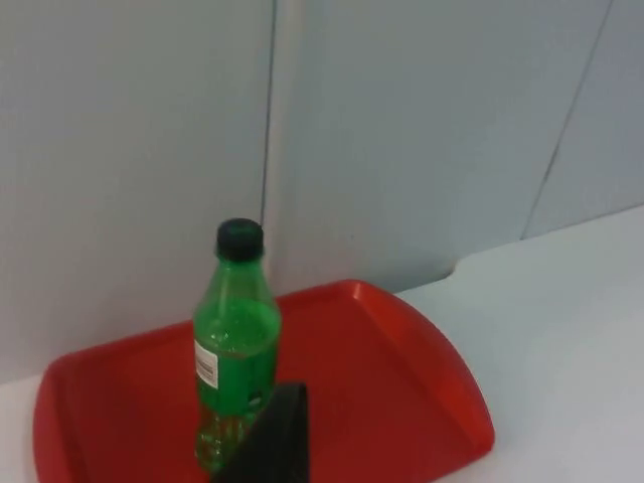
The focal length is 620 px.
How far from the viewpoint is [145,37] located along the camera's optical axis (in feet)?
1.424

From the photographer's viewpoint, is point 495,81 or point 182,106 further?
point 495,81

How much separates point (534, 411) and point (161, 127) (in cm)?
44.3

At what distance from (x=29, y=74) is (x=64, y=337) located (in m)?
0.248

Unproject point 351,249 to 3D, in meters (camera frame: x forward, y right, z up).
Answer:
(0.690, 0.029, 0.004)

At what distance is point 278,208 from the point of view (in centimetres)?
59.5

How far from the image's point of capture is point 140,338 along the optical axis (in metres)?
0.600

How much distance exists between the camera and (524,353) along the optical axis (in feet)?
2.237

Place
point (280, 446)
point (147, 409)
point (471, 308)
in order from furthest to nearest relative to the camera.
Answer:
point (471, 308)
point (147, 409)
point (280, 446)

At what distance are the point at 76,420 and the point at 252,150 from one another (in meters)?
0.274

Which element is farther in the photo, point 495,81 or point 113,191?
point 495,81

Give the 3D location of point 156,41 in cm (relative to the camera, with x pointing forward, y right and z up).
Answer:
(44.0, -12.0, 14.9)

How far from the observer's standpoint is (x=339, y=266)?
69.7cm

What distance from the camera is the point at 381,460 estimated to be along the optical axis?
1.782 feet

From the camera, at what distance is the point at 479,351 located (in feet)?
2.217

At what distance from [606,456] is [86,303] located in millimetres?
498

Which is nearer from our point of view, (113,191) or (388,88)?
(113,191)

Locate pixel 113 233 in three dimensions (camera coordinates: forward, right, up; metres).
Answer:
(0.519, -0.178, 0.016)

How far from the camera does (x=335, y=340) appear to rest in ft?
2.142

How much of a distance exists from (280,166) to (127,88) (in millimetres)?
159

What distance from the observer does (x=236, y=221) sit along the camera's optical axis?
38.4 centimetres

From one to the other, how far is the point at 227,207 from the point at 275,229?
0.064m

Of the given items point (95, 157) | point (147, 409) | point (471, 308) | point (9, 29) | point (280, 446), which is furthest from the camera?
point (471, 308)
